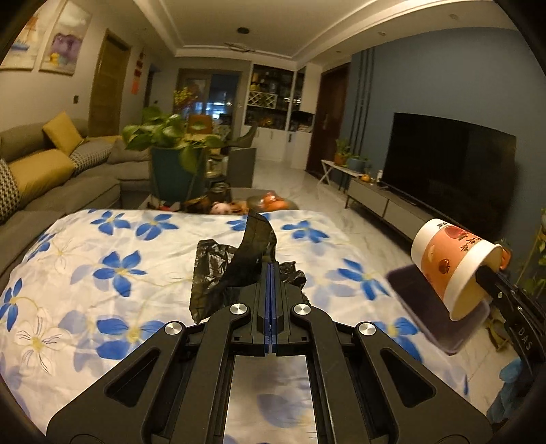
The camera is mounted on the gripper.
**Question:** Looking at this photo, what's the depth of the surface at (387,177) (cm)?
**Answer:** About 198.1 cm from the camera.

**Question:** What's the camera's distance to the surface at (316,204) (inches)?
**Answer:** That's 93.4 in.

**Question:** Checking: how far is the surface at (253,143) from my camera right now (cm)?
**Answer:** Estimated at 459.8 cm.

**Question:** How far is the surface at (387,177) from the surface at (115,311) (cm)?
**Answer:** Estimated: 237.9 cm.

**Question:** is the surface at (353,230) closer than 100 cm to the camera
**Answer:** no

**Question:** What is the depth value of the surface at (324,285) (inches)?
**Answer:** Depth: 11.0 in.

